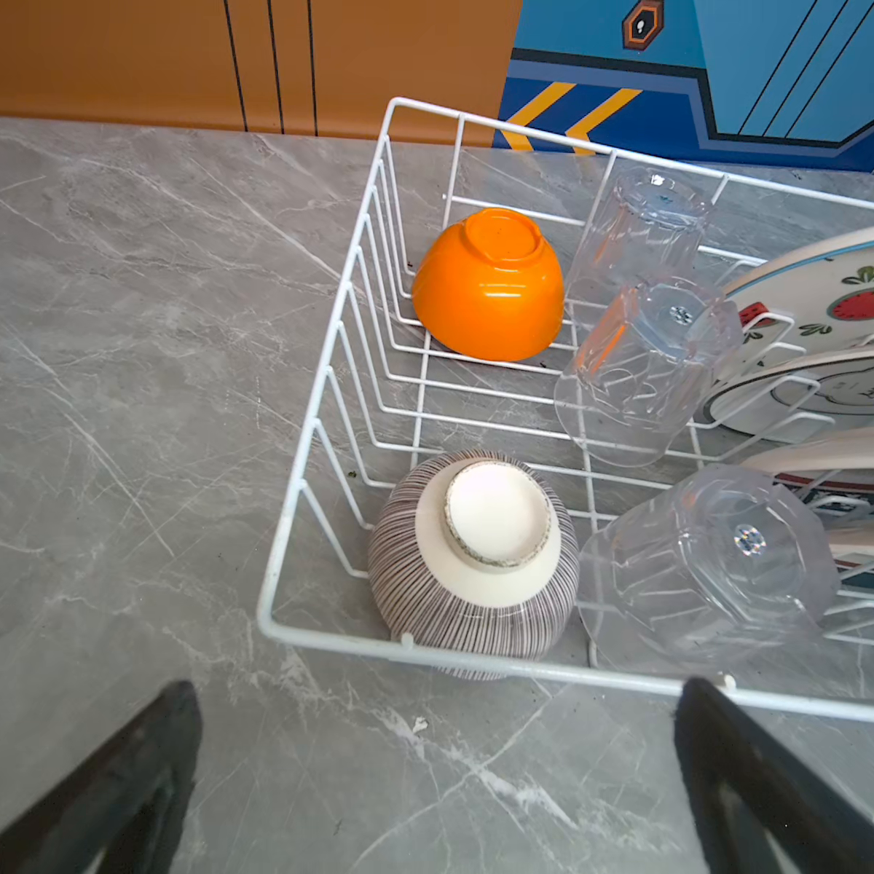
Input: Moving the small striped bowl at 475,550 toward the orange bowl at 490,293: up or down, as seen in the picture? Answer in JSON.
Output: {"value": "up"}
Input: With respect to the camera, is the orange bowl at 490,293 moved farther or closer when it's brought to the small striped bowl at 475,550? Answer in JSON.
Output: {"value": "closer"}
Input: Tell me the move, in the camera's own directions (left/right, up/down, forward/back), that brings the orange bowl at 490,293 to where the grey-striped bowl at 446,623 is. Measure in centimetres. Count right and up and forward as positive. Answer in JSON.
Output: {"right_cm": -3.1, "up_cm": -16.7, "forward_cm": -11.8}
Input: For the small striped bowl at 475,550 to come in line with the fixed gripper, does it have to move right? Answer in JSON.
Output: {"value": false}
